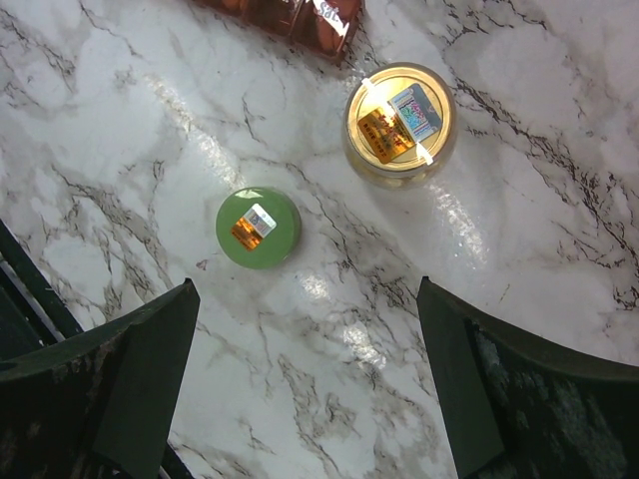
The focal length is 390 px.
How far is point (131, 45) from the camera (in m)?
0.247
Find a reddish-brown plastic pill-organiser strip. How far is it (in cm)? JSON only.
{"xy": [322, 25], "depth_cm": 20.5}
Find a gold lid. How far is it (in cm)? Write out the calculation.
Pixel: (391, 80)
Opposite edges: (347, 133), (453, 103)
Span in the image = √((453 - 347)² + (133 - 103)²) = 110 px
Actual span ≈ 3.8 cm
Depth = focal length · actual span / span in the image = 390 · 3.8 / 110 = 13.5 cm
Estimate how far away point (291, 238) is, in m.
0.231
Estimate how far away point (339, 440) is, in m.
0.264
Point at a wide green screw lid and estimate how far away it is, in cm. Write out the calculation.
Pixel: (258, 224)
Opposite edges: (216, 228), (300, 228)
Span in the image = 300 - 216 = 84 px
Actual span ≈ 5.1 cm
Depth = focal length · actual span / span in the image = 390 · 5.1 / 84 = 23.7 cm
